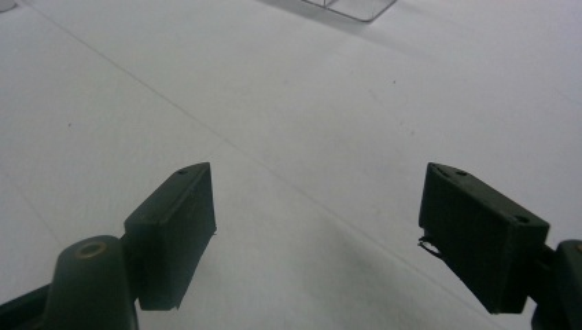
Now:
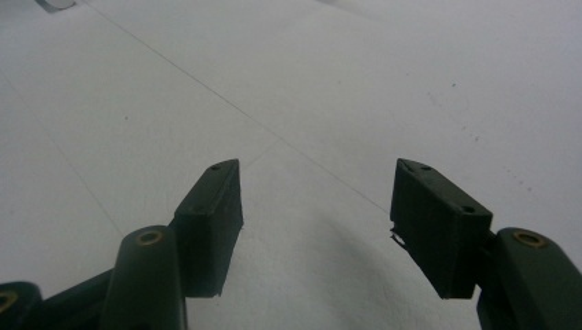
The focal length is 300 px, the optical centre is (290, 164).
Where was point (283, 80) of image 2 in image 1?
[231, 82]
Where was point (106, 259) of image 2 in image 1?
[43, 271]
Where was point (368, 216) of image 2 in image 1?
[307, 212]
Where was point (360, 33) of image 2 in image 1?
[308, 33]
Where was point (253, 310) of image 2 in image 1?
[192, 310]
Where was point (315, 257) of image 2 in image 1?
[254, 255]
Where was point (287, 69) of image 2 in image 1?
[235, 71]
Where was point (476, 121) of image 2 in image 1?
[414, 116]
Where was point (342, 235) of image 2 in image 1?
[282, 232]
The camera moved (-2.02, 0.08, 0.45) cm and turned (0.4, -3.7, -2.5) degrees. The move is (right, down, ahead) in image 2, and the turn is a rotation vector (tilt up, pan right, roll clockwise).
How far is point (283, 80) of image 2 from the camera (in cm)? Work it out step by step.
In image 1: (231, 82)
Lens distortion: small
Corrected for the turn = (231, 82) rotated by (-0.4, 3.7, 2.5) degrees = (255, 83)
Shift in x = 255 - 283 = -28 px
Pixels from centre = 255 - 290 = -35 px
Depth = (focal length · move right - pixels from centre · move ahead) / shift = (300 · (-2.02) - (-35) · 0.45) / (-28) = (-606 - (-15.75)) / (-28) = -590.25 / (-28) = 21.1 cm
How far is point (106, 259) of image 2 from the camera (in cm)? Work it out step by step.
In image 1: (43, 271)
Lens distortion: small
Corrected for the turn = (43, 271) rotated by (-0.4, 3.7, 2.5) degrees = (69, 258)
Shift in x = 69 - 106 = -37 px
Pixels from centre = 69 - 290 = -221 px
Depth = (focal length · move right - pixels from centre · move ahead) / shift = (300 · (-2.02) - (-221) · 0.45) / (-37) = (-606 - (-99.45)) / (-37) = -506.55 / (-37) = 13.7 cm
